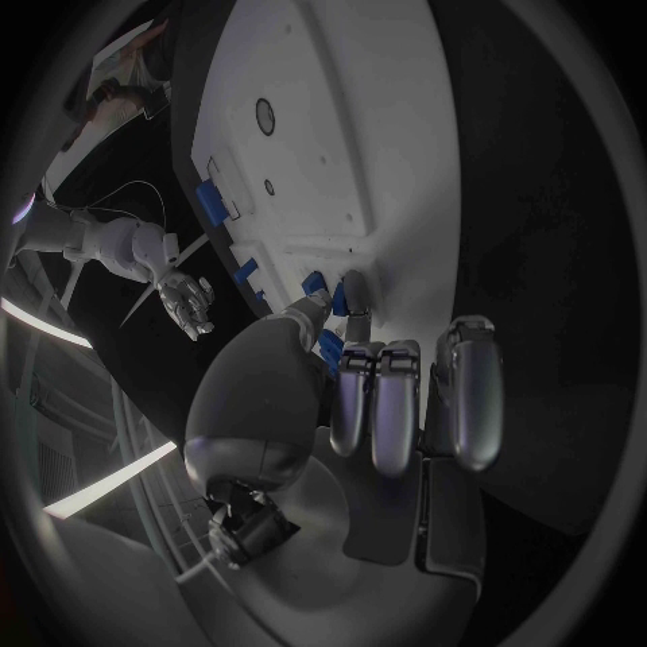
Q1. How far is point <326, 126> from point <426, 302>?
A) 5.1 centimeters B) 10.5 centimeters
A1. B)

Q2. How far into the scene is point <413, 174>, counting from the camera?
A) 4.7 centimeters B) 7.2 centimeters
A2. B)

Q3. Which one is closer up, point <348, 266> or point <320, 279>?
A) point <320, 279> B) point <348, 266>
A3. B)

